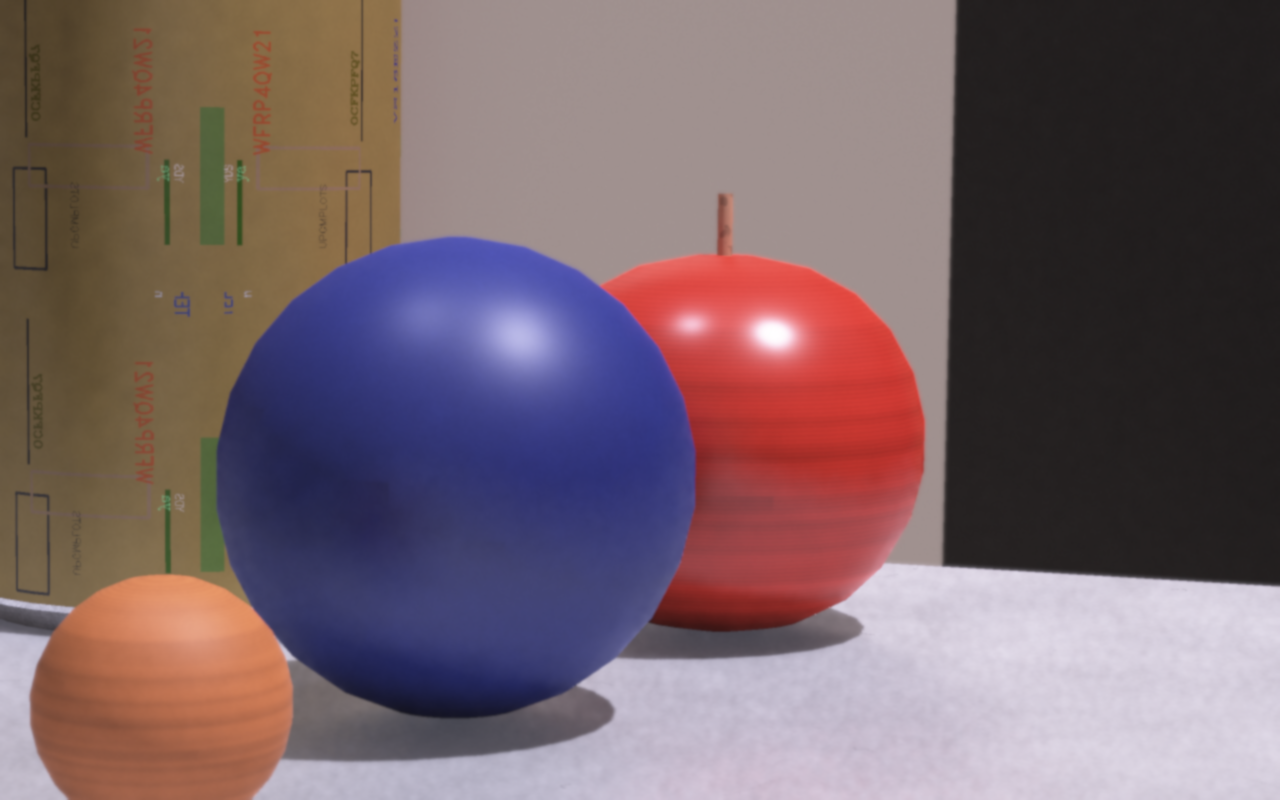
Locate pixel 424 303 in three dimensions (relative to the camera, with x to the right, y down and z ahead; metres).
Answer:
(-0.028, -0.013, 0.365)

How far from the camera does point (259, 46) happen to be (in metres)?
0.44

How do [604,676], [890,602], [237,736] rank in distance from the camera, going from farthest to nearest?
[890,602] > [604,676] > [237,736]

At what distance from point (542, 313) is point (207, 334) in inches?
3.59

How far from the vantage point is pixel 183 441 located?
440mm

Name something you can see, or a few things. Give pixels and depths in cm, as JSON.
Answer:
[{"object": "ball", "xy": [455, 477], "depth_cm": 35.5}]

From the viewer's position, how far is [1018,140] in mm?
5642

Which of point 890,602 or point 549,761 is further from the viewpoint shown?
point 890,602

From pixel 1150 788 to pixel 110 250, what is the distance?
18.5 cm

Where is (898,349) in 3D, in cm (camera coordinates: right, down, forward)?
(4.2, -0.8, 45.3)

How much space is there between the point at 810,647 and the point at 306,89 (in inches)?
4.72

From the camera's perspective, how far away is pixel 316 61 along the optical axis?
44.4cm

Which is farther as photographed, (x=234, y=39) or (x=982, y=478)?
(x=982, y=478)

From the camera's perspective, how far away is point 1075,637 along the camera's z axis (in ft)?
1.50

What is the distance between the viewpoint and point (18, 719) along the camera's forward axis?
0.38m

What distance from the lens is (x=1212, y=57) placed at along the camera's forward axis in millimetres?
5097

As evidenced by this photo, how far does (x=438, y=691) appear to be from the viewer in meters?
0.37

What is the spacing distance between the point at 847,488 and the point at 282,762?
11.2cm
